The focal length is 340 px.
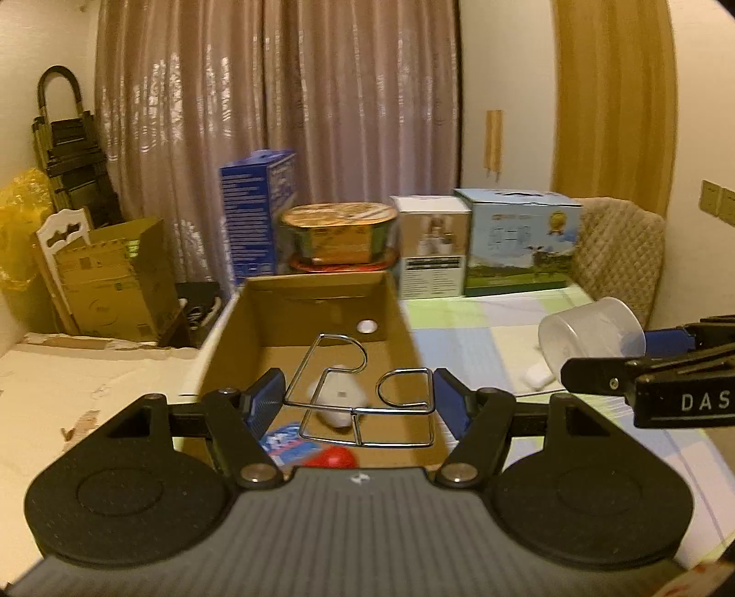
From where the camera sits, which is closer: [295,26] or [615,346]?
[615,346]

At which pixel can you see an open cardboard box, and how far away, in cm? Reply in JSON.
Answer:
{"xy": [322, 293], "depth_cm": 50.6}

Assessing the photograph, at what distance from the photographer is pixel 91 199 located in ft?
4.364

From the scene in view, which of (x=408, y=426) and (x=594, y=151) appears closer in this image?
(x=408, y=426)

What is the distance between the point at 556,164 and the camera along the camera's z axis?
712mm

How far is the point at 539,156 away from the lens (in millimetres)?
780

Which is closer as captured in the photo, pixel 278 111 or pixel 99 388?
pixel 99 388

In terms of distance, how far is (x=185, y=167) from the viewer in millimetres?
1454

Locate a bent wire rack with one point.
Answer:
(392, 411)

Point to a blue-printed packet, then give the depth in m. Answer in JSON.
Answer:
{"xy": [285, 443], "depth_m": 0.343}

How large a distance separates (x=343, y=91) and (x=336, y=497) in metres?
1.605

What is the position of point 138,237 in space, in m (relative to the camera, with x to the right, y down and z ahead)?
(-0.718, -0.174, 0.942)

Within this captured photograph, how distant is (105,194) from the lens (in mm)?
1437

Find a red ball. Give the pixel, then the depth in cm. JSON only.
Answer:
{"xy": [333, 457], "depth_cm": 32.1}

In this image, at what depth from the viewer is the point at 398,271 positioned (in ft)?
2.234

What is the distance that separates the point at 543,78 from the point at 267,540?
99.2cm

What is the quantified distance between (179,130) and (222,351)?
1.499m

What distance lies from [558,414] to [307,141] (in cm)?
153.1

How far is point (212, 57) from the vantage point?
1218 millimetres

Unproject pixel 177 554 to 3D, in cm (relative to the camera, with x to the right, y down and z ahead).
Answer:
(-2.8, 4.0, 3.5)

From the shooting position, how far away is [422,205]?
62.7 cm
